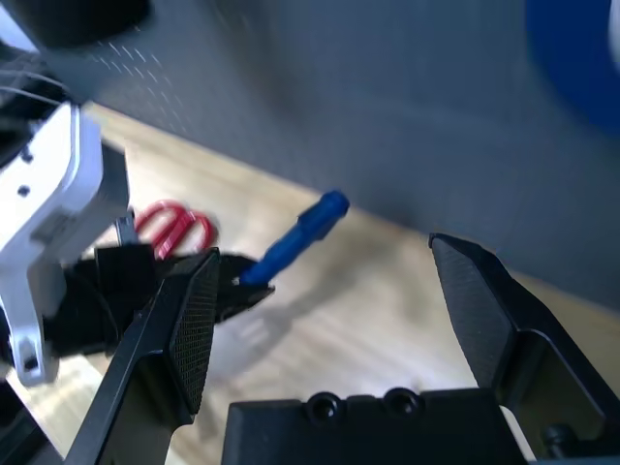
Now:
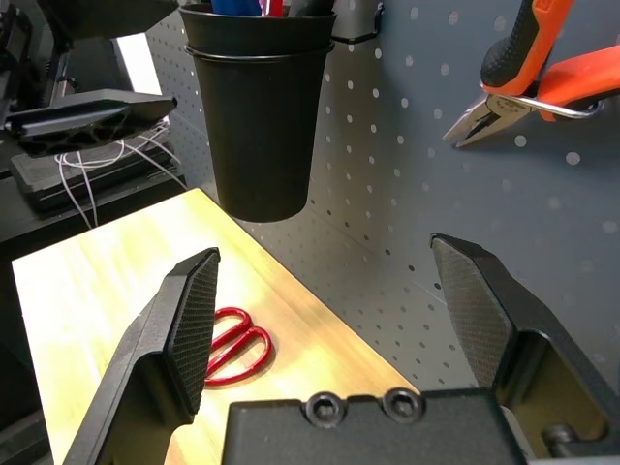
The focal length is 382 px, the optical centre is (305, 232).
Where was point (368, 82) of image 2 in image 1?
out of view
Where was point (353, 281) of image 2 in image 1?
[270, 125]
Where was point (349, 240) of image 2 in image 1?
[247, 75]
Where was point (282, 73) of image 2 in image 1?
out of view
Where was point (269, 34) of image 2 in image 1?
out of view
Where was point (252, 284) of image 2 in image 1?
[176, 175]
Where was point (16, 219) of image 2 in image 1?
out of view
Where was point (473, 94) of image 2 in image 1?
out of view
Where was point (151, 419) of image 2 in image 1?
on the gripper
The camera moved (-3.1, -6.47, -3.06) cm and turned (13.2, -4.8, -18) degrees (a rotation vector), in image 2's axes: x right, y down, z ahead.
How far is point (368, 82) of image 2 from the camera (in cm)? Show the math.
Match in image 1: out of view, so can't triangulate
Depth ≈ 24.9 cm
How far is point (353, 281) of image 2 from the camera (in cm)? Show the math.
Match in image 1: (270, 125)
Lens distortion: small
Without the rotation = (270, 125) rotated by (-13.2, 4.8, 18) degrees = (322, 214)
Shift in y = 214 - 281 = -67 px
Pixels from centre = 214 - 232 = -18 px
Depth = (focal length * move down - pixels from centre * move ahead) / shift = (382 * (-6.47) - (-18) * (-3.06)) / (-67) = (-2471.54 - 55.08) / (-67) = -2526.62 / (-67) = 37.7 cm
